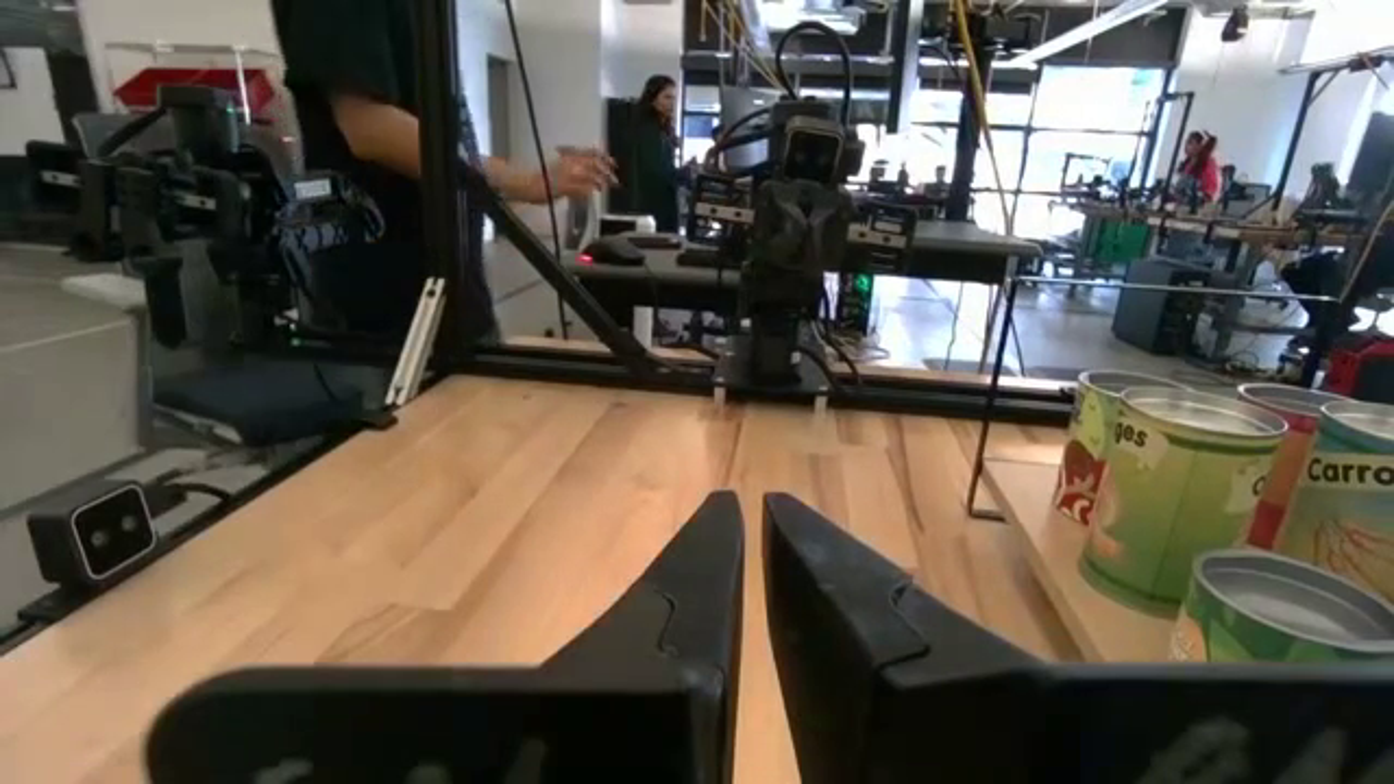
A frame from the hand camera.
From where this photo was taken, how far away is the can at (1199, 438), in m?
approximately 0.323 m

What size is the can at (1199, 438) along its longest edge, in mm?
approximately 111 mm

